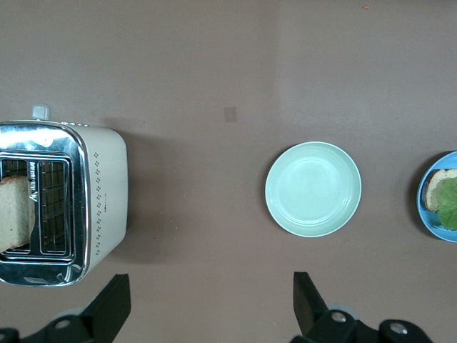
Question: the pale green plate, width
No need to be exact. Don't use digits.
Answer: Twenty centimetres.

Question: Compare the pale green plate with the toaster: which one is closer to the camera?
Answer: The toaster.

